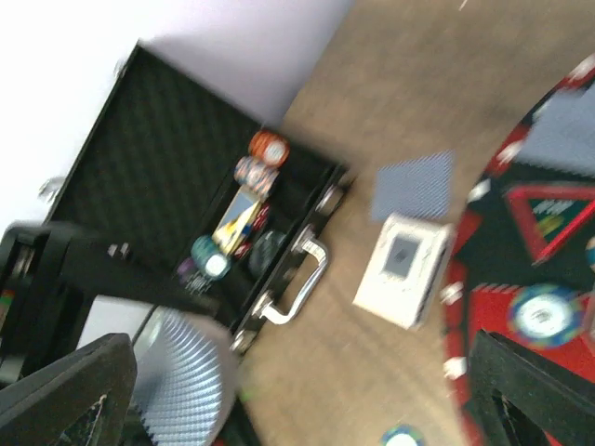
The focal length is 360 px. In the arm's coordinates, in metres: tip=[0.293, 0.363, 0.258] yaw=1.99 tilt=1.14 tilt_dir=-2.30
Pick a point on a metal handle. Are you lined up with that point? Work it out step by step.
Metal handle: pixel (307, 243)
Where the gripper would land if lowered vertically: (538, 406)
Offset right in the image: about -0.184 m
Offset up in the image: about 0.179 m
Image right, in the arm's axes = (cos(yaw), sin(yaw)) = (cos(1.99), sin(1.99)) = (-0.407, 0.913)
Image up, in the arm's axes = (-sin(yaw), cos(yaw)) = (-0.913, -0.407)
Move = offset right * image right + offset up * image up = -0.184 * (-0.407, 0.913) + 0.179 * (-0.913, -0.407) = (-0.089, -0.241) m
Target = tip + move = (0.293, 0.363) + (-0.089, -0.241) = (0.204, 0.122) m
Length of the move = sqrt((-0.089)^2 + (-0.241)^2) = 0.257 m
Lined up (within 0.02 m)? 0.257 >= 0.02, so no
